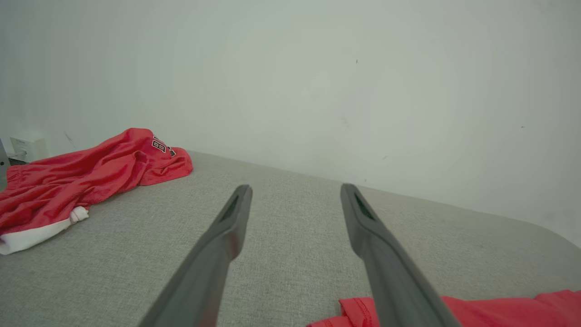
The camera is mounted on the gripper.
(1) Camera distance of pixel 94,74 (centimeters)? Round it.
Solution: 62 centimeters
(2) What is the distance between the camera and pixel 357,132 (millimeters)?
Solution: 685 millimeters
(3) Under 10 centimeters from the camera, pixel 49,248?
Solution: No
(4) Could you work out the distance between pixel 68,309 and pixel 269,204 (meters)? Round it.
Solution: 0.22 meters
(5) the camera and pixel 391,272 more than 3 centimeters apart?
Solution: Yes
